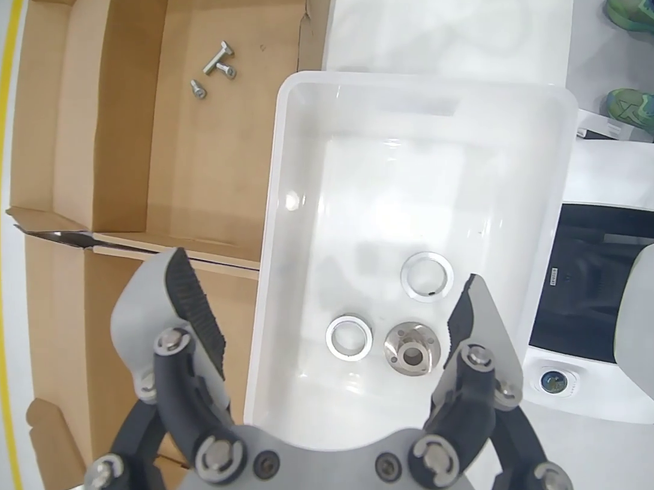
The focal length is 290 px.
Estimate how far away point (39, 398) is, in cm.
47.9
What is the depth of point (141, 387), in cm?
7.8
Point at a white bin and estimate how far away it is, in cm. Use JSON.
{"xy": [388, 168], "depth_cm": 28.7}
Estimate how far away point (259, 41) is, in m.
0.300
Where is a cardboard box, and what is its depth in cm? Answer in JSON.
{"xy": [116, 153], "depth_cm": 30.7}
